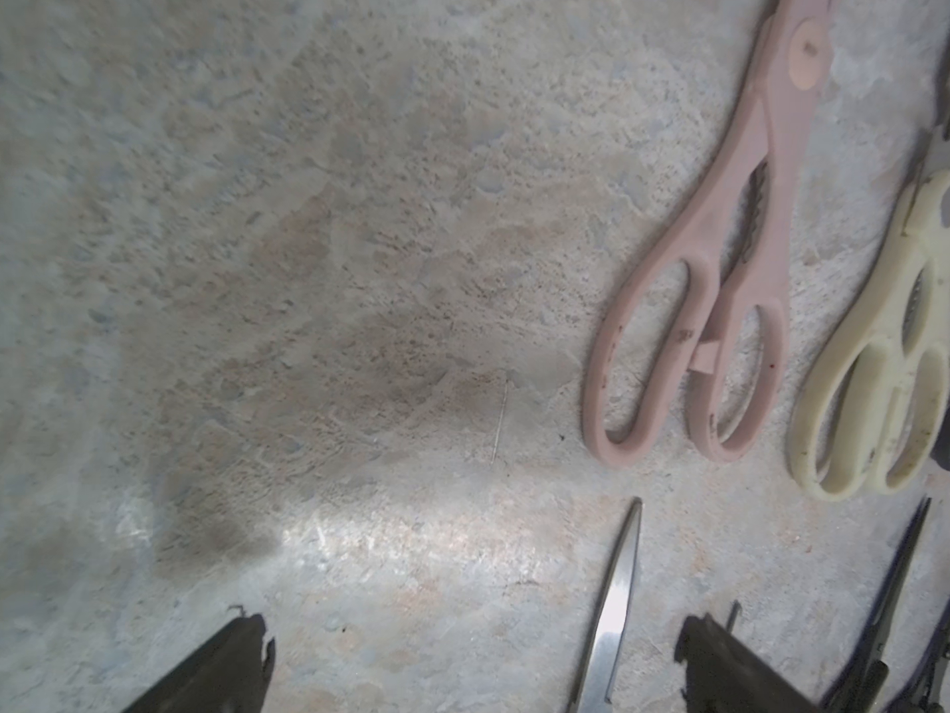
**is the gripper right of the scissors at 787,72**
No.

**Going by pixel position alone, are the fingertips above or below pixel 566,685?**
Above.

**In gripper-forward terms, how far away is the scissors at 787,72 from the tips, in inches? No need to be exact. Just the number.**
3

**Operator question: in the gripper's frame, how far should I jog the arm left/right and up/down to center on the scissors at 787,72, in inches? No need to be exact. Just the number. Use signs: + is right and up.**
(3, 4)

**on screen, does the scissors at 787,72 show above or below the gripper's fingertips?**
Above.

